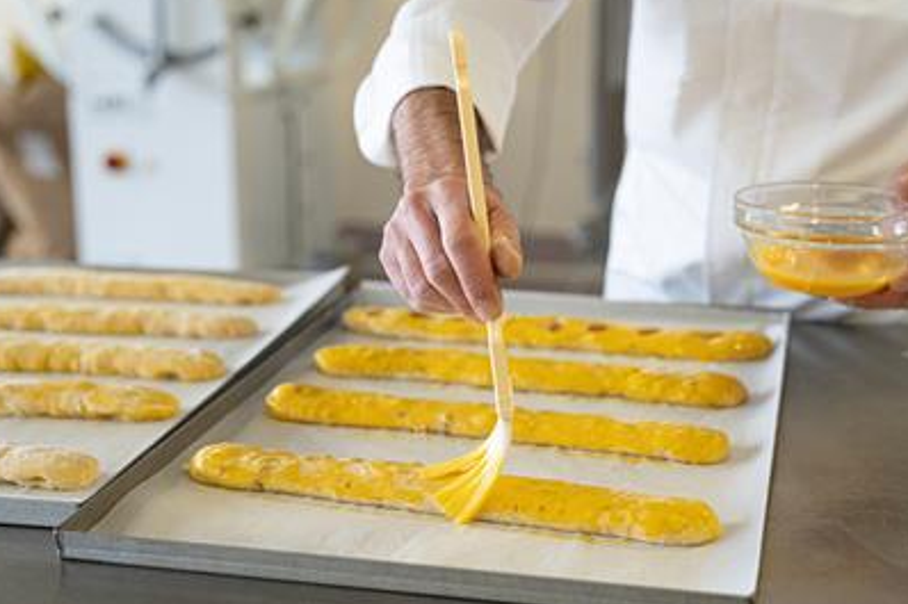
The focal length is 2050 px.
Looking through the camera, the glass bowl at <831, 235> is about 1.45 m away.
A straight line from the baking tray at <441, 543> to the glass bowl at <831, 235> would be 0.39 m long.
The direct distance between the point at <797, 92> and the point at <788, 343> works out to 0.21 m.
